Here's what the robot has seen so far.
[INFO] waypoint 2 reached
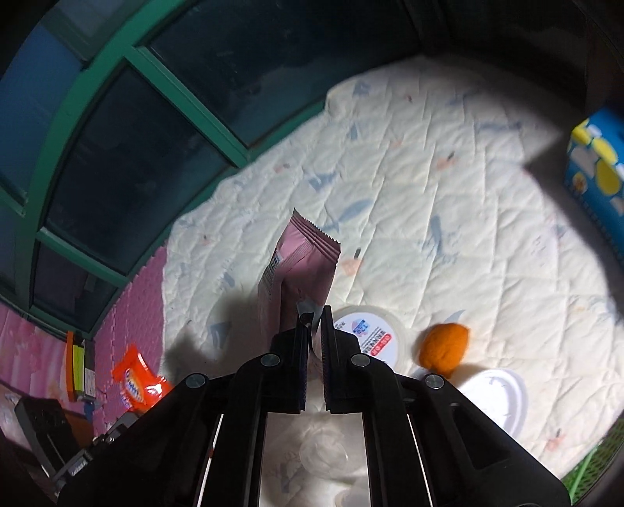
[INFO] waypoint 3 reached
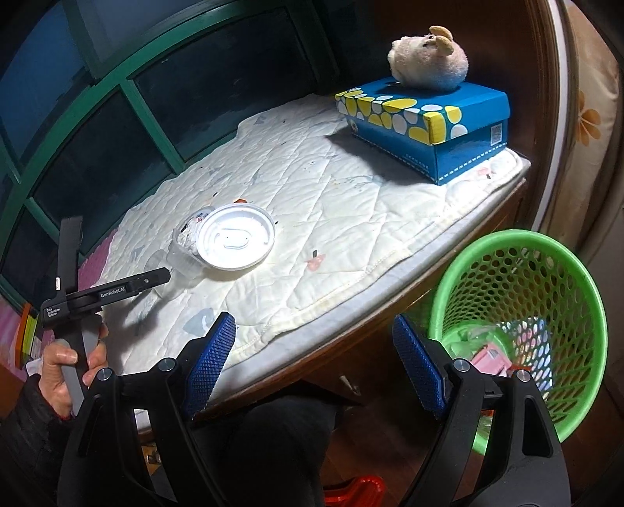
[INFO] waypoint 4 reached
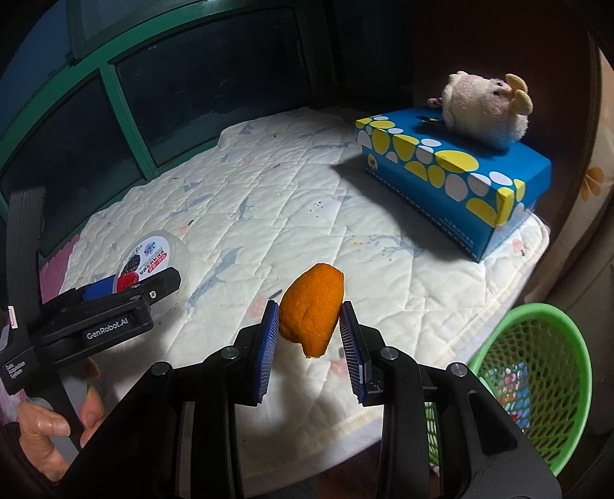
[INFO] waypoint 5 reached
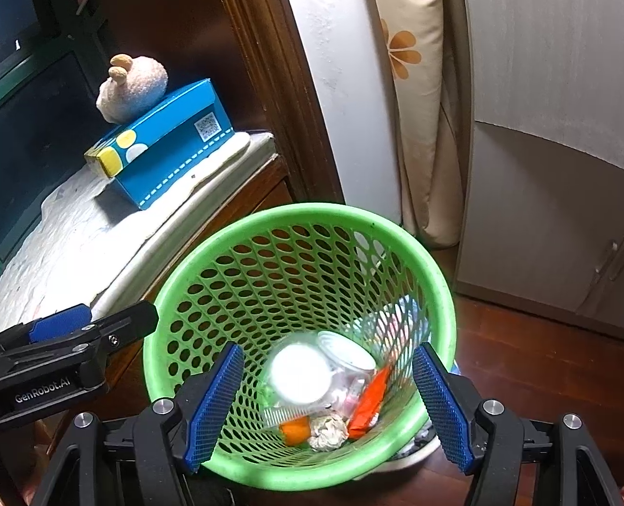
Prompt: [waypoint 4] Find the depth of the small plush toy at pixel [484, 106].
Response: 14.3 cm.

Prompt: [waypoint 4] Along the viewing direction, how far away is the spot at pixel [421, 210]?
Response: 24.9 cm.

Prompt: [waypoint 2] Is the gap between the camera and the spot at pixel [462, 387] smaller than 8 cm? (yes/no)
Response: No.

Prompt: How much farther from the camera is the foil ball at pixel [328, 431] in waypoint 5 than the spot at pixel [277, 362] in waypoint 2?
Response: 24.7 cm.

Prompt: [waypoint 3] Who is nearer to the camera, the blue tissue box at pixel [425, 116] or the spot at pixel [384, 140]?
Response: The blue tissue box at pixel [425, 116].

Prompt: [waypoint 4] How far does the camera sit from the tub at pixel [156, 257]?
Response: 17.3 cm.

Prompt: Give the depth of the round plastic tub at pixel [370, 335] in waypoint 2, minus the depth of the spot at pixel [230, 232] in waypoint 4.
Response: -10.1 cm.

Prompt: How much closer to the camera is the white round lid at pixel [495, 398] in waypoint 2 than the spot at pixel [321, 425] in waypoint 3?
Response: 19.6 cm.

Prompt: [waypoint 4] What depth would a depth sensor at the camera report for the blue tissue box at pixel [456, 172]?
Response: 16.7 cm.

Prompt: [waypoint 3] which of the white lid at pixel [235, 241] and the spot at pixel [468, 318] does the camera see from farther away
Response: The spot at pixel [468, 318].

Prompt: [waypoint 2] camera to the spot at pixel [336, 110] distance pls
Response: 43.6 cm.

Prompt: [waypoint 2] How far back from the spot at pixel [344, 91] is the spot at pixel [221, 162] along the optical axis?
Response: 10.2 cm.

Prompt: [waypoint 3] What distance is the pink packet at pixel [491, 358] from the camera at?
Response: 29.6 cm.

